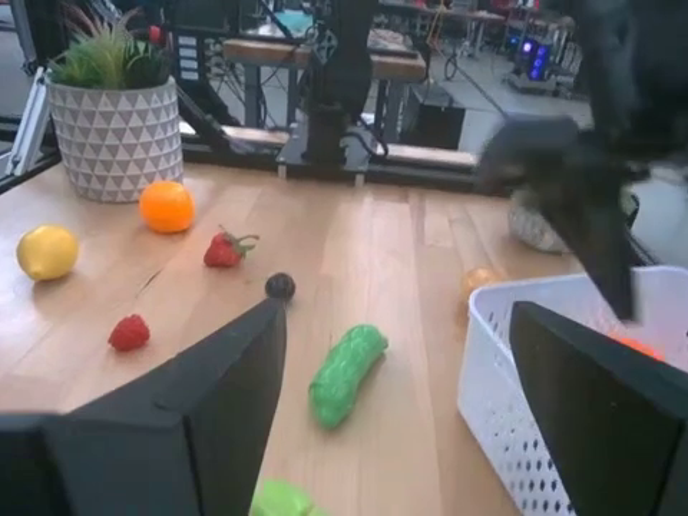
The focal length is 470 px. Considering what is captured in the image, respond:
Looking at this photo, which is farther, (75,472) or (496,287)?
(496,287)

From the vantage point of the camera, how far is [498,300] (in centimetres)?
29.6

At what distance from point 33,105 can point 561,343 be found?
70.4cm

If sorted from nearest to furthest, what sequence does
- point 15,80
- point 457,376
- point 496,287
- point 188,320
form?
point 496,287 → point 457,376 → point 188,320 → point 15,80

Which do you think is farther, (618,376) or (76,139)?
(76,139)

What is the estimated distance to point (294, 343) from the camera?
0.358m

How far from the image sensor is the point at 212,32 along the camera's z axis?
191.0cm

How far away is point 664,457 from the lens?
6.0 centimetres

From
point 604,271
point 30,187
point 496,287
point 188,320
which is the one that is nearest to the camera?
point 604,271

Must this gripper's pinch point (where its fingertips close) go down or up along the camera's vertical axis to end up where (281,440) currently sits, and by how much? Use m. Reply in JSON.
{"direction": "down", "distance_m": 0.093}

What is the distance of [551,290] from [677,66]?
0.148 m

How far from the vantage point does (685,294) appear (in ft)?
1.083

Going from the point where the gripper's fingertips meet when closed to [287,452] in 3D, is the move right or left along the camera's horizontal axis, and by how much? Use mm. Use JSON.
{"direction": "left", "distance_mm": 46}

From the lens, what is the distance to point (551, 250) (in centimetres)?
51.3

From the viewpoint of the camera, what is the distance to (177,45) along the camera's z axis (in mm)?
1925

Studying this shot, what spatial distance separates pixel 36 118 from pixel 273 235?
1.190ft

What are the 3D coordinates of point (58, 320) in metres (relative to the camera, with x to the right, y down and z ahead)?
(-0.217, 0.047, 0.357)

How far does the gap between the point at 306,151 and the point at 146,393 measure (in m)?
0.613

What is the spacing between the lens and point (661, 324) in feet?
1.128

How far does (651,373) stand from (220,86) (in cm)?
215.0

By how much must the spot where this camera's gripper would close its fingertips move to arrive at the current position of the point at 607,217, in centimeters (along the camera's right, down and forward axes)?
(11.4, -3.8, 11.1)

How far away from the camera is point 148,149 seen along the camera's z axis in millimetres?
521

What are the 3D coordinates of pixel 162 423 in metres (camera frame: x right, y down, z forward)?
(-0.022, 0.020, 0.056)

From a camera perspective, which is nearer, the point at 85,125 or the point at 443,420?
the point at 443,420

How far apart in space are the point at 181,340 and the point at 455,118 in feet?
7.674

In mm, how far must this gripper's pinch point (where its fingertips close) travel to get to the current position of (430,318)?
298

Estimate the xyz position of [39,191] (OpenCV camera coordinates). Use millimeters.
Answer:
(-353, -78, 543)
